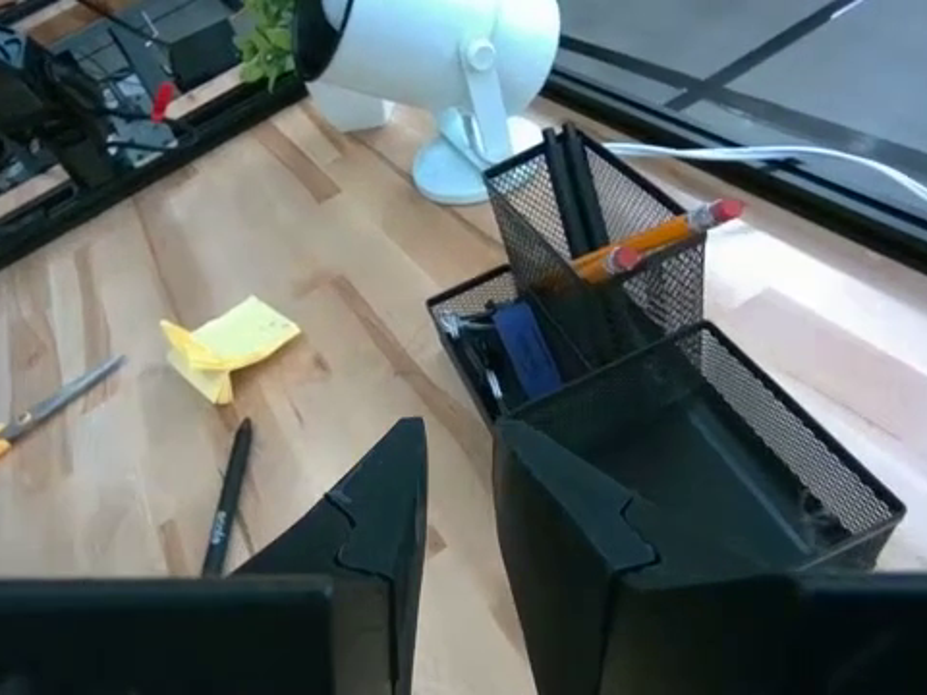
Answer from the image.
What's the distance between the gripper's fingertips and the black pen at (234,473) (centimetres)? 27.4 centimetres
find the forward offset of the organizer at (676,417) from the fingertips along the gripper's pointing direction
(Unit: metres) 0.168 metres
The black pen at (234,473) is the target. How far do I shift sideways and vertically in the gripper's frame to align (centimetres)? left 11.0 centimetres and down 13.9 centimetres
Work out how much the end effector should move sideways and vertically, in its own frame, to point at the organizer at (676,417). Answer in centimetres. right 11.5 centimetres and down 8.2 centimetres
